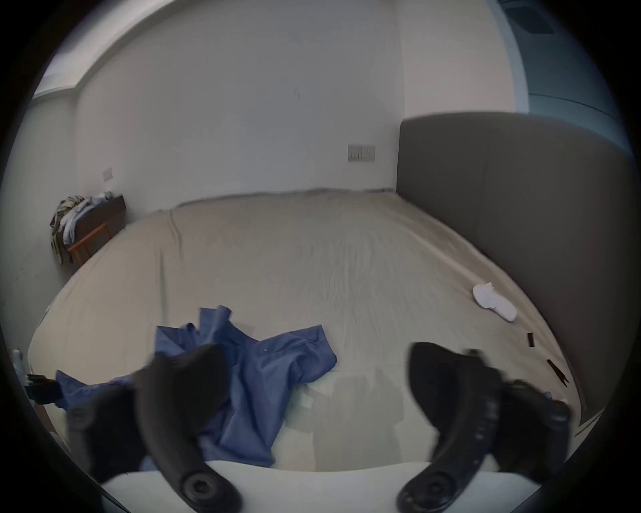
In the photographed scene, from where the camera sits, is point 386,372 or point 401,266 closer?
point 386,372

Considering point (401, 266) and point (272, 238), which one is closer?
point (401, 266)

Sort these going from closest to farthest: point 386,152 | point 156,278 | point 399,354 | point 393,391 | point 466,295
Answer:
point 393,391 < point 399,354 < point 466,295 < point 156,278 < point 386,152

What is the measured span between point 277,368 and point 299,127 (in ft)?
3.89

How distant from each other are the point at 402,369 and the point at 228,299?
0.37m

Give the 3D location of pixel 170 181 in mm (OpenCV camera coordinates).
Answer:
(-1102, -557, 1029)

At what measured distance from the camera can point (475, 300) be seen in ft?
1.14

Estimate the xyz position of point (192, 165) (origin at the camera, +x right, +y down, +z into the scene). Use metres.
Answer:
(-0.879, -0.629, 1.001)

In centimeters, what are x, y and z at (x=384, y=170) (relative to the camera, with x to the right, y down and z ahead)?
(42.4, -57.5, 113.3)

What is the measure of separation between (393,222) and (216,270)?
641 mm

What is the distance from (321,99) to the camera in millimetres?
870

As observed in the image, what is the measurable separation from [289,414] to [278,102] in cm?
133.1

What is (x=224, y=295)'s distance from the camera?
1.297 ft

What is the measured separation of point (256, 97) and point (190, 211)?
802 mm

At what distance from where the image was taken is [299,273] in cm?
46.0

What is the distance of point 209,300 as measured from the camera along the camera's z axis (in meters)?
0.38

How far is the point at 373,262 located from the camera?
1.611 ft

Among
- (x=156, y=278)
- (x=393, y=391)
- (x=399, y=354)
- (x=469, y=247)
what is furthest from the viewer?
(x=469, y=247)

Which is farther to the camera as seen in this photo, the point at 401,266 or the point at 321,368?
the point at 401,266

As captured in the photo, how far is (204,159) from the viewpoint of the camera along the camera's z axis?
1.00m

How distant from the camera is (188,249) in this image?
1.873 ft

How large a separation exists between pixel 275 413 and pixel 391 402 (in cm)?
16.1

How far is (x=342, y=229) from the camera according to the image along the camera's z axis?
65.7 centimetres
